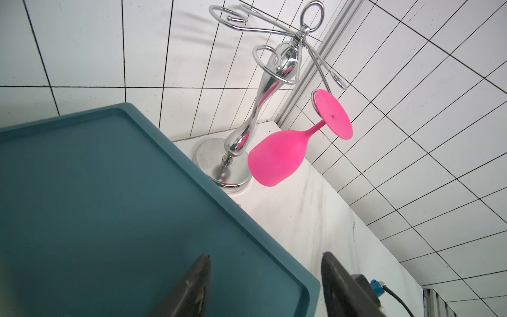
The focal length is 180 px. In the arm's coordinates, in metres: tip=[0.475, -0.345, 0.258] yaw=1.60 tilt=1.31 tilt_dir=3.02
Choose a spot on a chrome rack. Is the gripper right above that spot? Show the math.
Chrome rack: pixel (261, 95)
Where the gripper would land: (243, 273)
Offset right in the picture ≈ 0.013 m
Offset up in the picture ≈ 0.241 m
Picture right, in the arm's axes = (cos(yaw), sin(yaw)) = (cos(1.60), sin(1.60)) = (-0.029, 1.000)
Picture up, in the arm's axes = (-sin(yaw), cos(yaw)) = (-1.000, -0.029)
Move = offset right * picture right + offset up * picture up = 0.013 * (-0.029, 1.000) + 0.241 * (-1.000, -0.029) = (-0.241, 0.006) m
New position = tip + move = (0.475, -0.345) + (-0.241, 0.006) = (0.234, -0.339) m
Length of the move = sqrt((-0.241)^2 + 0.006^2) = 0.241 m
Lined up (within 0.02 m)? 0.241 >= 0.02, so no
